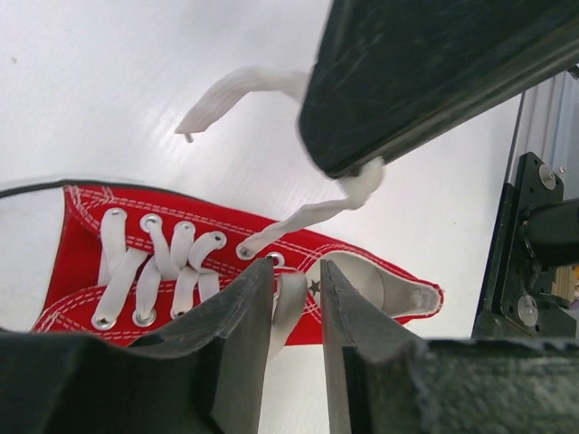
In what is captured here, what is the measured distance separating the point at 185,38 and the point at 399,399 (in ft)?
0.95

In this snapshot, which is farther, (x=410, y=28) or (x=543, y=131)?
(x=543, y=131)

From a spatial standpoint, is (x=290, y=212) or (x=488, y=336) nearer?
(x=290, y=212)

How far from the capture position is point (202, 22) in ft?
0.93

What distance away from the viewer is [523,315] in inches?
13.95

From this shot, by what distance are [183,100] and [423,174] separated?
21.4cm

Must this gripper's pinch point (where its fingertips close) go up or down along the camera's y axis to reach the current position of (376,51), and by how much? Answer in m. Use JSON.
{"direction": "up", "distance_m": 0.047}

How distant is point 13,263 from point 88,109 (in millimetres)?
108

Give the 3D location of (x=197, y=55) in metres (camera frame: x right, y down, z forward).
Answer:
(-0.063, -0.111, 0.275)

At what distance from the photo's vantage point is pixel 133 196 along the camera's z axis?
19.7 cm

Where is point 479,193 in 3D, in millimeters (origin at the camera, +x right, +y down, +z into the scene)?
(190, -24, 381)

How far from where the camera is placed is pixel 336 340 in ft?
0.26

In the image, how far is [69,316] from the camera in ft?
0.55

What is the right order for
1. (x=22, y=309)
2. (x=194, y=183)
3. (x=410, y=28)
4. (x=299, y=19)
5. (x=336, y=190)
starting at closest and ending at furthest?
(x=410, y=28)
(x=22, y=309)
(x=194, y=183)
(x=336, y=190)
(x=299, y=19)

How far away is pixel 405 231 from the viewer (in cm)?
32.3

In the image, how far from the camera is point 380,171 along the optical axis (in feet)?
0.26

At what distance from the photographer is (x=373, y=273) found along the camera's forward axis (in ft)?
0.73

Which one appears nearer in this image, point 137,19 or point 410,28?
point 410,28

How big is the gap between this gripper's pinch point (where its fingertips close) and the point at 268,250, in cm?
5.0

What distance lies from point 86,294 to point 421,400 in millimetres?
171

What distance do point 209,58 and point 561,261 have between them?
356 millimetres

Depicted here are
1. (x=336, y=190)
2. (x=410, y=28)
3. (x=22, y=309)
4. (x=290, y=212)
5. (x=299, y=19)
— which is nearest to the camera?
(x=410, y=28)

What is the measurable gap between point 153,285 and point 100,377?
0.481ft

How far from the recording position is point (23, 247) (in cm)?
16.6

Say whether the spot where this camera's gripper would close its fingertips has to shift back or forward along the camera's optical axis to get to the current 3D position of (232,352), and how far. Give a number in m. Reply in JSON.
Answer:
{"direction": "back", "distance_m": 0.072}

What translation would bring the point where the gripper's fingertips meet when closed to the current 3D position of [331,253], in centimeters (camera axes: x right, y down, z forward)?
(1.9, 0.1, 5.8)

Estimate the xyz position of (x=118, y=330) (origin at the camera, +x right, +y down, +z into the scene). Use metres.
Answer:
(-0.075, 0.050, 0.175)
